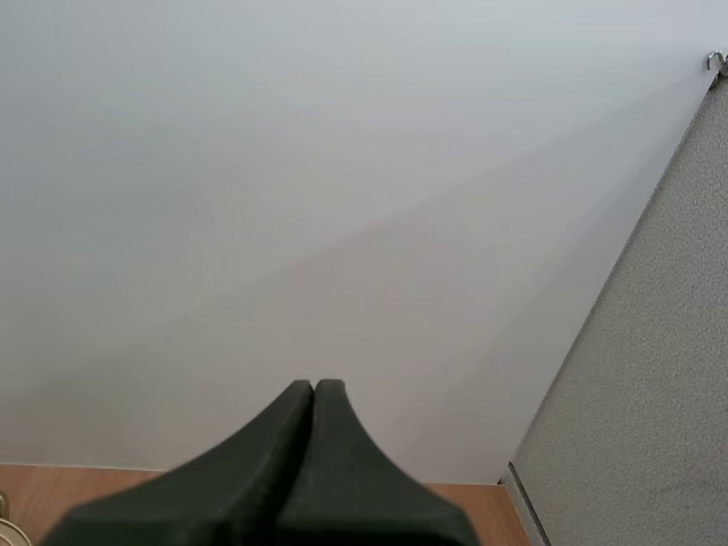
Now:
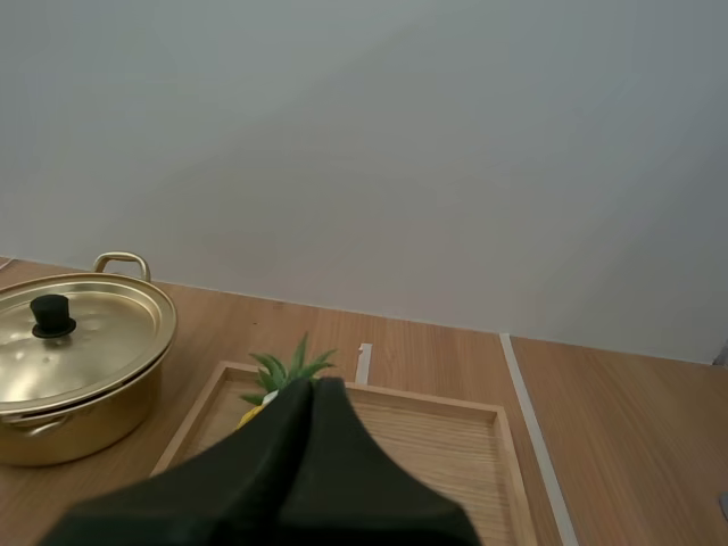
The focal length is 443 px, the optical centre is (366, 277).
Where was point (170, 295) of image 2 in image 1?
[29, 482]
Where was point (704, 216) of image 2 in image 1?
[482, 397]
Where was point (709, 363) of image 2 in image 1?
[495, 483]
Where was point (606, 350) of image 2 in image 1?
[424, 481]
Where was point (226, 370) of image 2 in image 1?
out of view
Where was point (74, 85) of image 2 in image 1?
out of view
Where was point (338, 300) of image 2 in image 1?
hidden
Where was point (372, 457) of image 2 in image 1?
on the gripper
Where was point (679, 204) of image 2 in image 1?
[464, 391]
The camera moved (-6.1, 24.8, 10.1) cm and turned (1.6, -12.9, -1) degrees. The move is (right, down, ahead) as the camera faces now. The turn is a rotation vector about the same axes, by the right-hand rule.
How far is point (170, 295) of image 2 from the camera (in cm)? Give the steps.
In image 1: (29, 482)
Lens distortion: small
Without the rotation = (29, 482) rotated by (-1.6, 12.9, 1) degrees = (159, 465)
Disparity in y = 465 - 295 = 170 px
Pixels from centre = 465 - 277 = 188 px
Depth = (focal length · move down - pixels from centre · move ahead) / disparity = (443 · 24.8 - 188 · 10.1) / 170 = (10986.4 - 1898.8) / 170 = 9087.6 / 170 = 53.5 cm
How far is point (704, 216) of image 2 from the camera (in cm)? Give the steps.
In image 1: (482, 397)
Lens distortion: small
Without the rotation = (482, 397) rotated by (-1.6, 12.9, 1) degrees = (596, 425)
Disparity in y = 425 - 216 = 209 px
Pixels from centre = 425 - 277 = 148 px
Depth = (focal length · move down - pixels from centre · move ahead) / disparity = (443 · 24.8 - 148 · 10.1) / 209 = (10986.4 - 1494.8) / 209 = 9491.6 / 209 = 45.4 cm
